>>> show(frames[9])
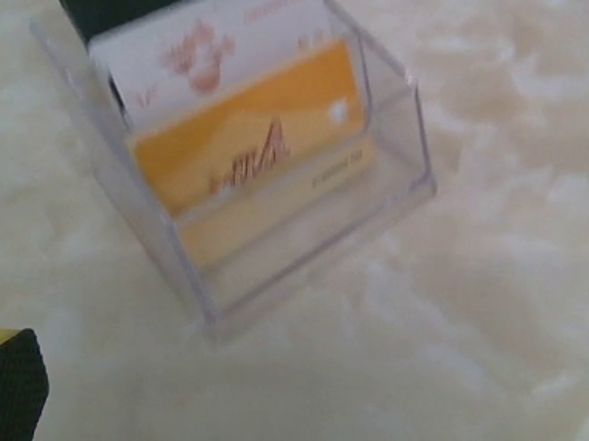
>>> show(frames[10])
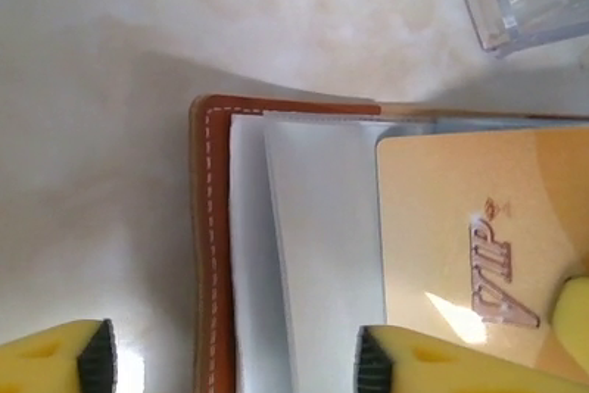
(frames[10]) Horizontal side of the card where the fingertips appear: left
